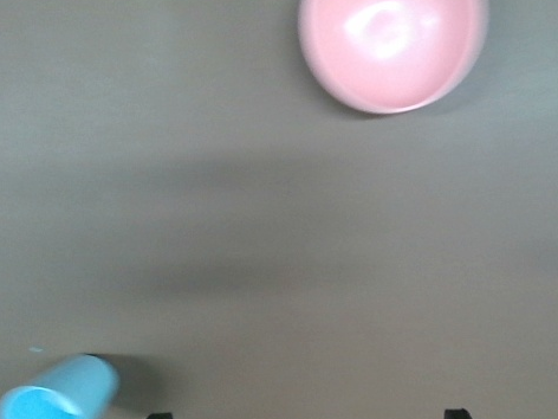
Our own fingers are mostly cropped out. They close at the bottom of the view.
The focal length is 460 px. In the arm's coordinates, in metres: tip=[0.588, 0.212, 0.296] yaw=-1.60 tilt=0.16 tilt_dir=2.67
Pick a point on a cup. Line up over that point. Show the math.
Cup: pixel (53, 407)
Going straight down, the gripper lands at: (348, 234)
Gap right in the picture ≈ -0.285 m
Gap up in the picture ≈ -0.157 m
Picture right, in the arm's axes = (cos(yaw), sin(yaw)) = (cos(-1.60), sin(-1.60)) = (-0.029, -1.000)
Picture up, in the arm's axes = (-sin(yaw), cos(yaw)) = (1.000, -0.029)
Move = gap right × picture right + gap up × picture up = -0.285 × (-0.029, -1.000) + (-0.157) × (1.000, -0.029) = (-0.149, 0.290) m
Goal = tip + move = (0.588, 0.212) + (-0.149, 0.290) = (0.439, 0.502) m
Distance to move = √((-0.149)² + 0.290²) = 0.326 m
Lined up before moving (within 0.02 m)? 0.326 ≥ 0.02, so no
